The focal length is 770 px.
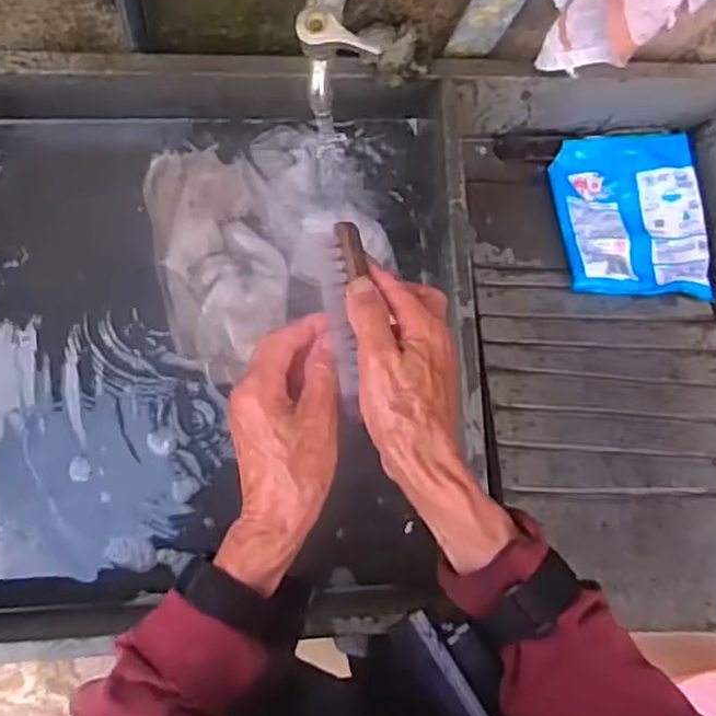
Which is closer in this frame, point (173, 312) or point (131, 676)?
point (131, 676)

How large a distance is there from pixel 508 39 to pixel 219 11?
11.98 inches

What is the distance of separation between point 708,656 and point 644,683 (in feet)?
4.717

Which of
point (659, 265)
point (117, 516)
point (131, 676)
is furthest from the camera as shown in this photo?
point (659, 265)

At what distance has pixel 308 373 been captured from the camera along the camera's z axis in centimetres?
47.7

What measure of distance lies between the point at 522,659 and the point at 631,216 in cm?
64.3

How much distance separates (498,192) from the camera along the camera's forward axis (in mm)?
930

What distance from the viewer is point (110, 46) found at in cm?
76.0

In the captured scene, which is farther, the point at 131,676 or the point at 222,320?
the point at 222,320

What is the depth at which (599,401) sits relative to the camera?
2.684 feet

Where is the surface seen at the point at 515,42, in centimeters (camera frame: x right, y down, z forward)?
(16.4, -33.3, 79.5)

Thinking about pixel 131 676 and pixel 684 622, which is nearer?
pixel 131 676

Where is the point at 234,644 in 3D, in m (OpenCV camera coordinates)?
(-0.067, 0.152, 0.424)

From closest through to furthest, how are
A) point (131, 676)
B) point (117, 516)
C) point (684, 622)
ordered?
1. point (131, 676)
2. point (684, 622)
3. point (117, 516)

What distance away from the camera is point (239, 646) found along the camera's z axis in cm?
42.6

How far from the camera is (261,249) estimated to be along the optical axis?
838 millimetres

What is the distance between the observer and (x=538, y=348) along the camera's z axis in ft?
2.743

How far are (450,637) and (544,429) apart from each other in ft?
1.294

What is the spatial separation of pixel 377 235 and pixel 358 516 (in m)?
0.306

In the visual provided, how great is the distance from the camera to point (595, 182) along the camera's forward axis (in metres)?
0.938

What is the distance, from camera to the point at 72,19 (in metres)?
0.711

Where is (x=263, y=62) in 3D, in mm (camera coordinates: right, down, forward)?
(-100, -313, 789)

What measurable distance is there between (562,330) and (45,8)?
613mm
